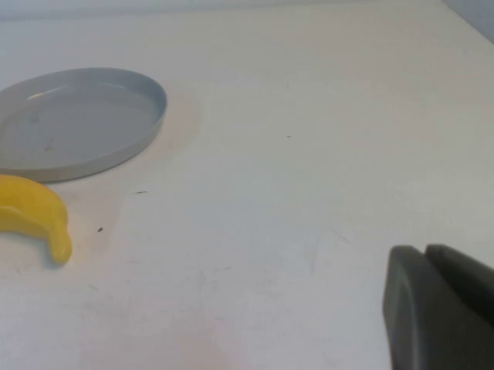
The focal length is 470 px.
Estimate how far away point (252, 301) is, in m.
0.294
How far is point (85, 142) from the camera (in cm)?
44.1
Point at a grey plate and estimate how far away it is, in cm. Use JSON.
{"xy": [72, 123], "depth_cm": 46.7}
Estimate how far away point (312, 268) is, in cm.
31.4
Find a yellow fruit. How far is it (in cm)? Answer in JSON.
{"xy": [33, 211], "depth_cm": 32.8}
